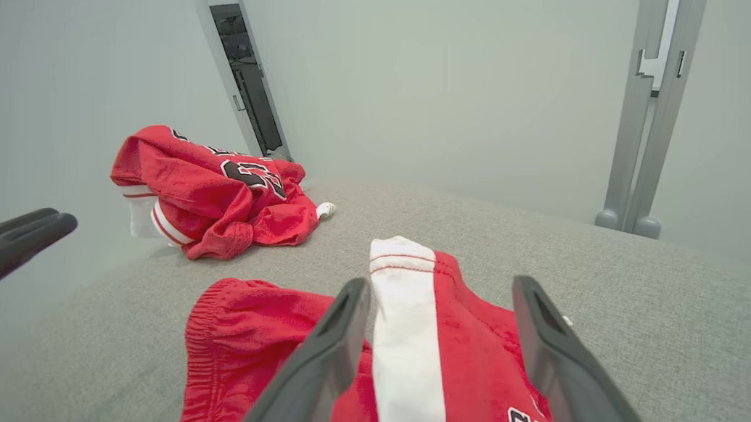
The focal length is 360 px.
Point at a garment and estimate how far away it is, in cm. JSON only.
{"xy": [216, 199], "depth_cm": 39.2}
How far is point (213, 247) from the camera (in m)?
0.37
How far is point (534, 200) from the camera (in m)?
0.74
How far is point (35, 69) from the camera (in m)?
0.58
